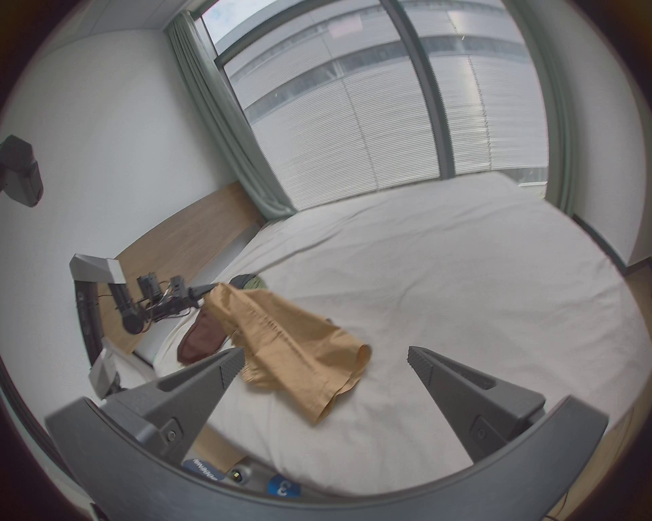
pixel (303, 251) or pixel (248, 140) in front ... pixel (303, 251)
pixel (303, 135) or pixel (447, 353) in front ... pixel (447, 353)
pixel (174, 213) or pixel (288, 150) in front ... pixel (174, 213)
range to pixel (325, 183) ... 1362 mm
